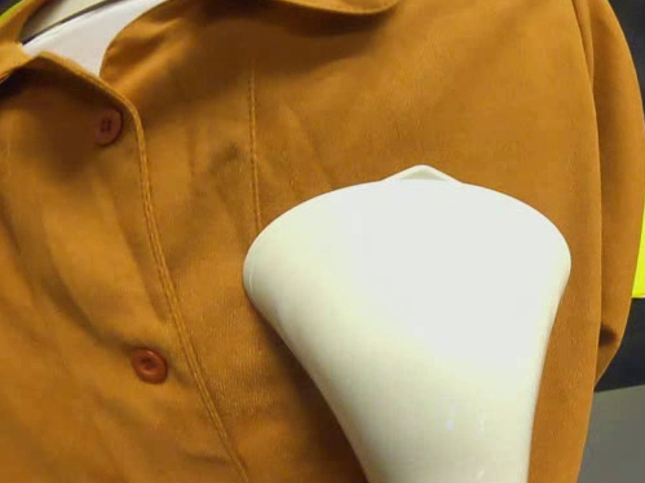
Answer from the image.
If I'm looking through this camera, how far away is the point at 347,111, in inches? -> 5.3 inches.
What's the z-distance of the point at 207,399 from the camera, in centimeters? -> 14.6 centimeters.
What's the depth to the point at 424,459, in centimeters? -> 8.9 centimeters.
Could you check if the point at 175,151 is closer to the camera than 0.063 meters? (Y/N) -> N.
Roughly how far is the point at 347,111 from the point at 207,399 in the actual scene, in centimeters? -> 12.4 centimeters.
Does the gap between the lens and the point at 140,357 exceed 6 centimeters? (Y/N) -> Y.
